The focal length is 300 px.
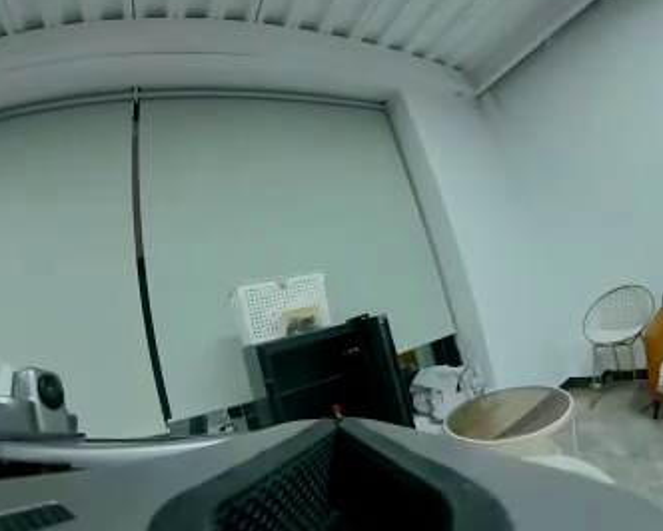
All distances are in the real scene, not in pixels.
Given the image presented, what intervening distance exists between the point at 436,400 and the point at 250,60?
7.418 feet

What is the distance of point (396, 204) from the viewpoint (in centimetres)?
200.8

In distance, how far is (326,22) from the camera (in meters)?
1.72

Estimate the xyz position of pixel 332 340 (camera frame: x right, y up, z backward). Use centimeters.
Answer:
(0.3, -25.3, -99.9)

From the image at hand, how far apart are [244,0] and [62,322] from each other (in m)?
1.99

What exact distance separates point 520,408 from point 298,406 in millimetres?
1277

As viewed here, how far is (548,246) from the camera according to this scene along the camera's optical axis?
7.117 ft

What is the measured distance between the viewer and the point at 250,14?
153.1 centimetres

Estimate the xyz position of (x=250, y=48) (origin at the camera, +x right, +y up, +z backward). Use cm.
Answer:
(-49.3, 130.5, -157.4)

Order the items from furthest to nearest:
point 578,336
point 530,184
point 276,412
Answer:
1. point 530,184
2. point 578,336
3. point 276,412

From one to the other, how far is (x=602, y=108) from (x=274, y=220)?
246.5cm

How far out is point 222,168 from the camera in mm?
1610

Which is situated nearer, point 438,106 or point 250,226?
point 250,226

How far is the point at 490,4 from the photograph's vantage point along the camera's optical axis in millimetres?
1659

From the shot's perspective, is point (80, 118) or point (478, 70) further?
point (478, 70)

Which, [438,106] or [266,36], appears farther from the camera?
[438,106]

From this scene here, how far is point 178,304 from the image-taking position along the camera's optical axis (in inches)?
52.67

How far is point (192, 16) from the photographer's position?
144.5 cm

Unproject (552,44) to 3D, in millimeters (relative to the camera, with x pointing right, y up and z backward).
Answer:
(1781, 1822, -1799)

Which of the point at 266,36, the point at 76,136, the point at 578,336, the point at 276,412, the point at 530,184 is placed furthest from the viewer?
the point at 530,184

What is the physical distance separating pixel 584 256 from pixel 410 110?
1751 millimetres

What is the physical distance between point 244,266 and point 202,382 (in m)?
0.60

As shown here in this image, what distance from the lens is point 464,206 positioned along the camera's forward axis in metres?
1.98
